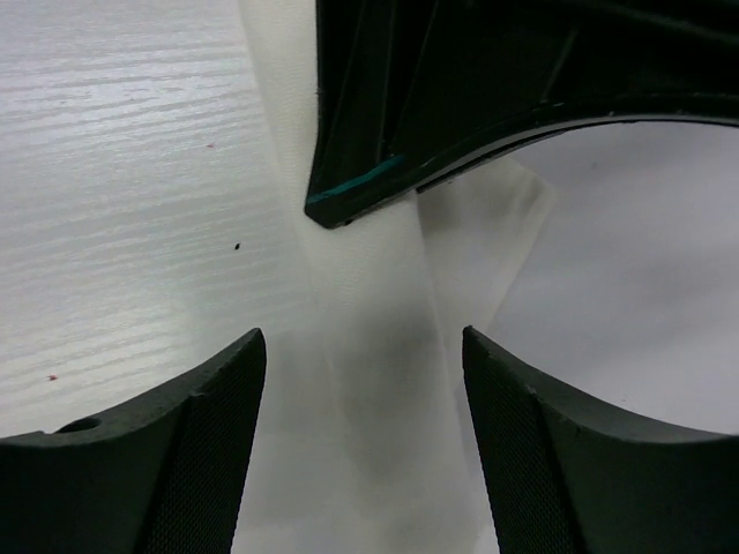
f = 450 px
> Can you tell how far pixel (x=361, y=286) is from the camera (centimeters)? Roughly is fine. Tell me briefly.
The range from the camera to pixel (x=361, y=286) is 17 cm.
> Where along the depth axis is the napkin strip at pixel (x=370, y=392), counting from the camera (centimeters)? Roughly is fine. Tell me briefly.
The depth of the napkin strip at pixel (x=370, y=392) is 18 cm.
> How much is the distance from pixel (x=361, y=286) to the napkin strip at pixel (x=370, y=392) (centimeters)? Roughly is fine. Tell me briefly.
The napkin strip at pixel (x=370, y=392) lies at a distance from pixel (x=361, y=286) of about 4 cm.
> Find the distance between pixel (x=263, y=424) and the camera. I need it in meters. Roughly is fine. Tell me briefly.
The range from the camera to pixel (x=263, y=424) is 0.17 m.
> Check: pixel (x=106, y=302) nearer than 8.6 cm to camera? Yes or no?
no
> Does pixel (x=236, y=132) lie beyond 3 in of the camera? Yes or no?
yes
